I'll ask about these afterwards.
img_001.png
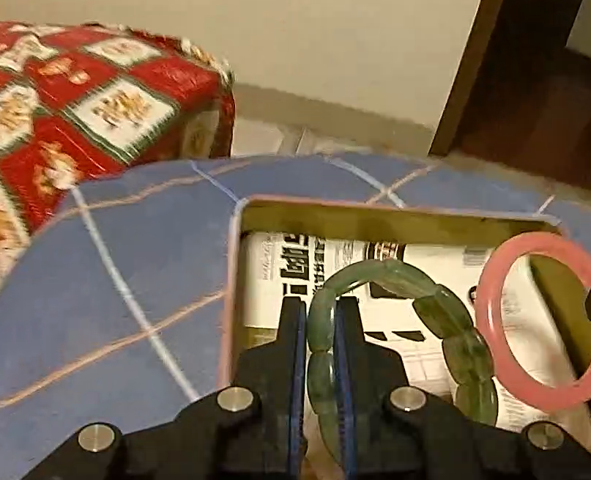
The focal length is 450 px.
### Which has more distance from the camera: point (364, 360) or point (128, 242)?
Point (128, 242)

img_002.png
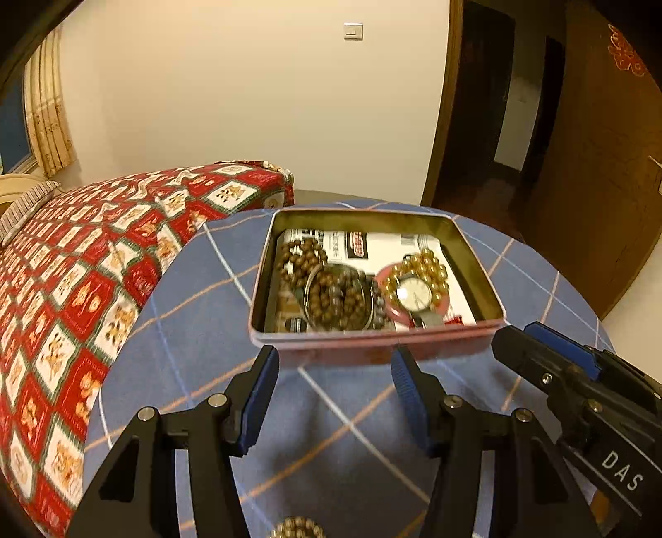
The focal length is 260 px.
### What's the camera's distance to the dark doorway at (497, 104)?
Approx. 5.7 feet

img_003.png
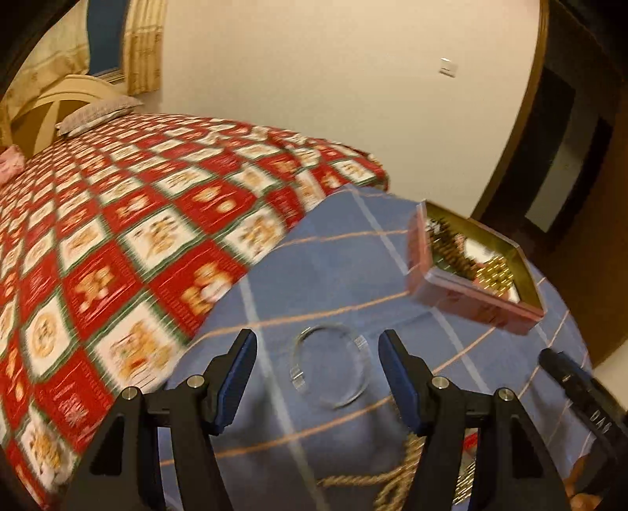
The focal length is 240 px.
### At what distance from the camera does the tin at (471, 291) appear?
Approx. 0.7 feet

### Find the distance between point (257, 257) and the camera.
Approx. 0.8 feet

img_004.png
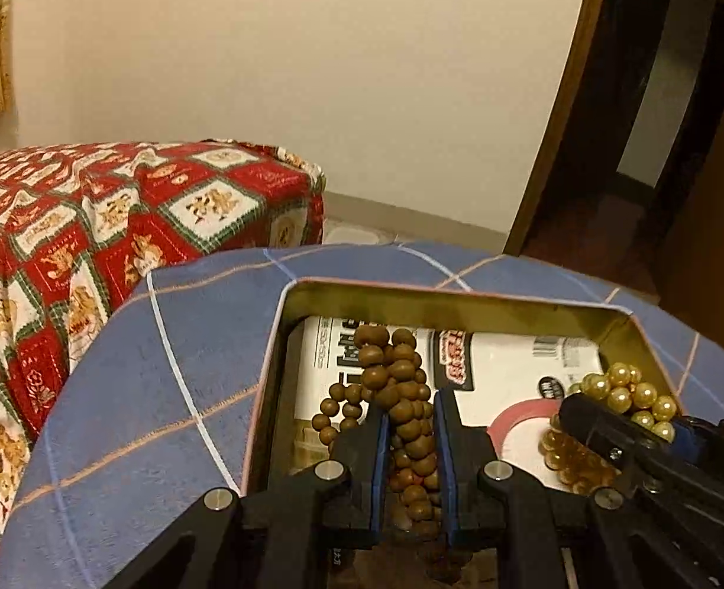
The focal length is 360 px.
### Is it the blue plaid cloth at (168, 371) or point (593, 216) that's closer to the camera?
The blue plaid cloth at (168, 371)

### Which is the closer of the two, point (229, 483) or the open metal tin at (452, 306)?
Point (229, 483)

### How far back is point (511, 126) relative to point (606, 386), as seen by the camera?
Approx. 3.0 feet

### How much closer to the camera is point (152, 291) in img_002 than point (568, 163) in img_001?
4.3 feet

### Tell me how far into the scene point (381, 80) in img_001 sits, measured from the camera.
Approx. 4.2 feet

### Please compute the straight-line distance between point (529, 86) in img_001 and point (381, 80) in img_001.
Approx. 4.3 feet

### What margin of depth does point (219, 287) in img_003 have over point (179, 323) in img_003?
Approx. 0.1 feet

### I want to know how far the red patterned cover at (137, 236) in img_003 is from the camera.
Approx. 0.7 feet

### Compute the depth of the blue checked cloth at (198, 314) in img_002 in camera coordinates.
Approx. 0.7 feet

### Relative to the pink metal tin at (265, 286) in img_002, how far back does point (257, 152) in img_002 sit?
Approx. 3.5 feet

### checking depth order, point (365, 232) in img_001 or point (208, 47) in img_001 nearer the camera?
Point (365, 232) in img_001

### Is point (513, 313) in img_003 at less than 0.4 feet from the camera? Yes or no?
No

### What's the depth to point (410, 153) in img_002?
Approx. 3.8 feet

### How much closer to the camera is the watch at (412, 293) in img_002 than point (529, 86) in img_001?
6.1 feet

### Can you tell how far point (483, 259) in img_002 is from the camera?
Approx. 0.9 feet

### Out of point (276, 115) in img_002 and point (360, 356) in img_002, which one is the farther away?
Point (276, 115) in img_002

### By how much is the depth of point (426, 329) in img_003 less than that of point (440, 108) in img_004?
2.8 feet

